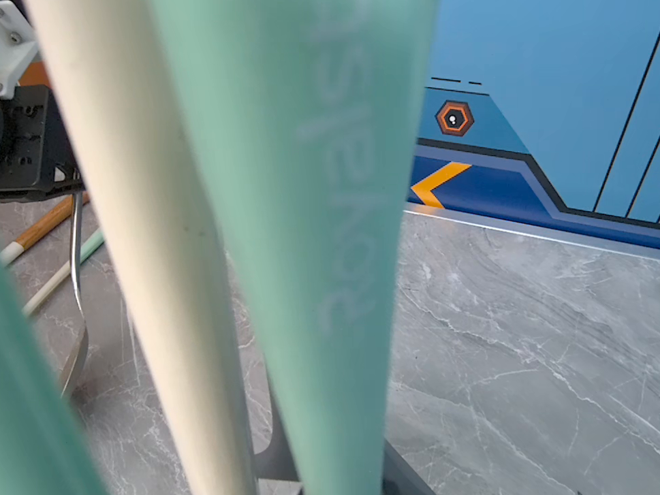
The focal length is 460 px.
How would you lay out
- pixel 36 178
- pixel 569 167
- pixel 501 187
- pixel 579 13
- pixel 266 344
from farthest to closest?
pixel 501 187, pixel 569 167, pixel 579 13, pixel 36 178, pixel 266 344

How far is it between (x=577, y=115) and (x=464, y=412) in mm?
340

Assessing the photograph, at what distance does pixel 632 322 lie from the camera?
46.3 centimetres

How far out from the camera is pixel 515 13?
473 millimetres

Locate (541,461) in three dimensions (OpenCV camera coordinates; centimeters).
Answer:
(17.3, 16.3, 36.6)

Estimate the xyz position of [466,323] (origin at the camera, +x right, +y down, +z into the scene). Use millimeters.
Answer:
(143, 73, 471)

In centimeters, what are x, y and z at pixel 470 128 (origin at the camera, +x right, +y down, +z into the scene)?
(17.8, -13.9, 56.5)

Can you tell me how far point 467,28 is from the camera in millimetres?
499

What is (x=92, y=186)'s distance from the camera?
0.069 metres

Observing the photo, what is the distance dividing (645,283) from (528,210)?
0.160m

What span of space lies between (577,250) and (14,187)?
55.7cm

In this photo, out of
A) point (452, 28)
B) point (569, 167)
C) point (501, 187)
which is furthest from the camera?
point (501, 187)

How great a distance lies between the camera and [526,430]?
385mm

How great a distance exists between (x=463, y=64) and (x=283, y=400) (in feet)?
1.747

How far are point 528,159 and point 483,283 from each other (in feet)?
0.545

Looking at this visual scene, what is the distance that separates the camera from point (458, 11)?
492 mm

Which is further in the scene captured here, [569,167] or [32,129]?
[569,167]

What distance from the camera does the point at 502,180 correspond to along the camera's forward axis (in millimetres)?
591

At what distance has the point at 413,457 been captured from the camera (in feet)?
1.227

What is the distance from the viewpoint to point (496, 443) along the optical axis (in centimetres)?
37.9

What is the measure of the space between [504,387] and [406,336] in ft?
0.333

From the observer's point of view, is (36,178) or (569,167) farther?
(569,167)

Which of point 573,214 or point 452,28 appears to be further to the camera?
point 573,214
